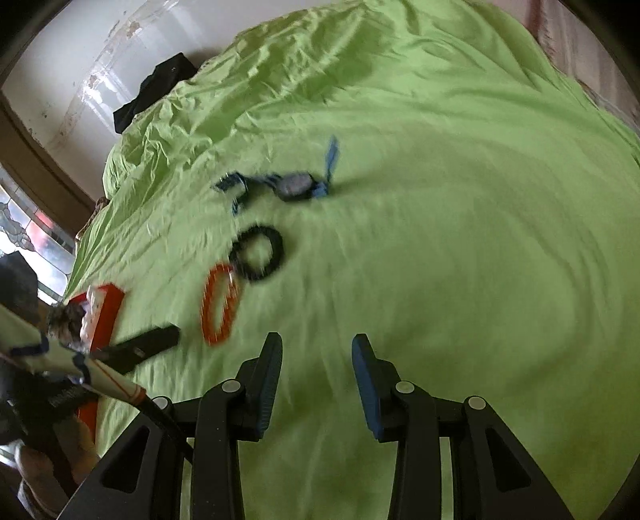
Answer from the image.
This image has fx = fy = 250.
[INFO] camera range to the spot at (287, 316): 0.170m
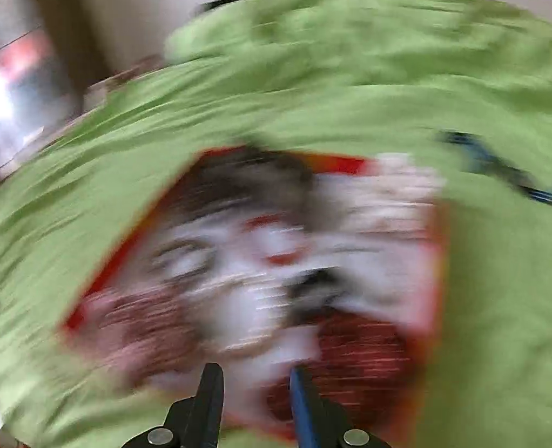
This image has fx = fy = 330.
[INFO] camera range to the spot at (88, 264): 0.307m
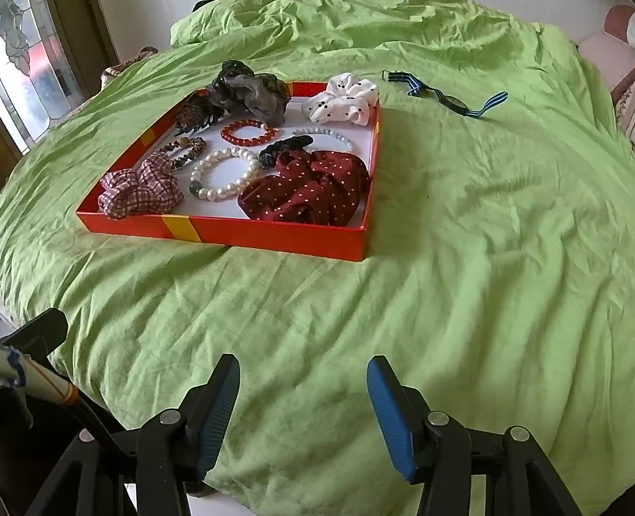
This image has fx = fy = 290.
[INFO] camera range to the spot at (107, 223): 0.207m
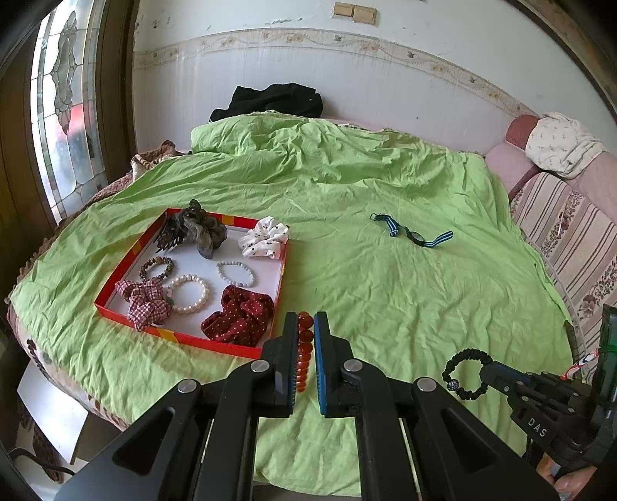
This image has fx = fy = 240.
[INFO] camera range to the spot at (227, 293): 0.288m
